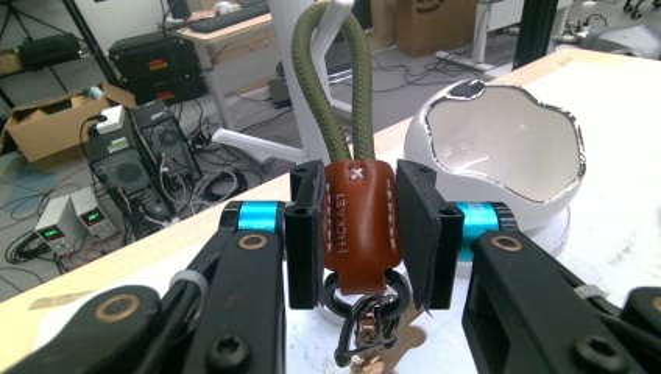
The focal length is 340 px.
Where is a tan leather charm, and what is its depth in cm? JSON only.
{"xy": [360, 228], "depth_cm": 9.0}
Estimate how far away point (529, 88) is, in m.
0.51
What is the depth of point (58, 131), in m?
2.00
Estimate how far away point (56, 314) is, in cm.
30.8
